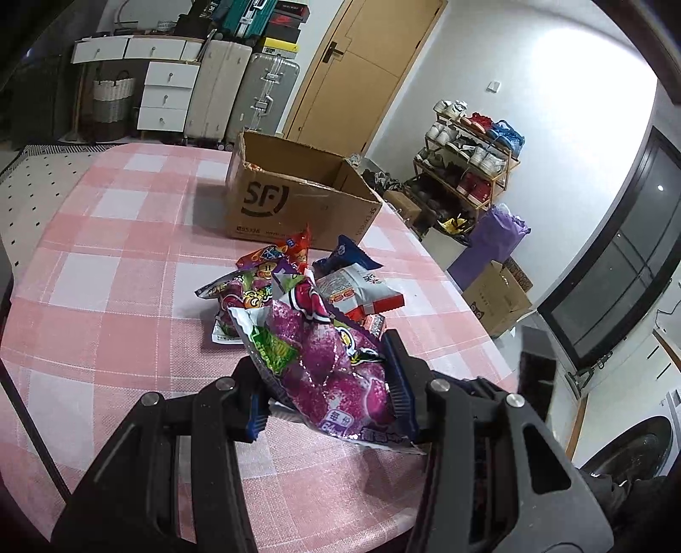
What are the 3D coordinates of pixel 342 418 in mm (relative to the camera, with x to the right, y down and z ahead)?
(4, 51, 78)

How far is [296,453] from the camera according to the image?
211 millimetres

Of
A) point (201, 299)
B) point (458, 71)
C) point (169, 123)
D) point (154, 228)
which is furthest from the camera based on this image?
point (458, 71)

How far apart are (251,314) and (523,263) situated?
223.2 centimetres

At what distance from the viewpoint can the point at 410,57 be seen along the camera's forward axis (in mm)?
2184

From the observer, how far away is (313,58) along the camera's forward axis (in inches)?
77.44

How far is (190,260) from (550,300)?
301.2 centimetres

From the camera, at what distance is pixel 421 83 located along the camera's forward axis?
2.418 meters

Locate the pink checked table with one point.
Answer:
(106, 298)

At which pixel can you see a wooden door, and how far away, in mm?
(366, 72), 2242 mm

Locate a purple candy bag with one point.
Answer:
[323,362]

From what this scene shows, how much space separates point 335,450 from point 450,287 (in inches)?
19.51

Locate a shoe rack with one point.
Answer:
(464, 163)

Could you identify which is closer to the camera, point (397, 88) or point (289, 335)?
point (289, 335)

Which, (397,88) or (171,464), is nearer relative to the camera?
(171,464)

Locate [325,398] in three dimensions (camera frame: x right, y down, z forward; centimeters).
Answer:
(-0.2, 4.4, 8.0)

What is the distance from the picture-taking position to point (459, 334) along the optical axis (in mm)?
474

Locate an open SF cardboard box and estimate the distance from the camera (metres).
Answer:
(293, 200), 0.385 metres

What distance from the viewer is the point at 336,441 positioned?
23.7 centimetres

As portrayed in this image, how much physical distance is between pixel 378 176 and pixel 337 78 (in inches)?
46.01

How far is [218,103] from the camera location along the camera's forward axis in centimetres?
158.7

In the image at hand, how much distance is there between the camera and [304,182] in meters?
0.369
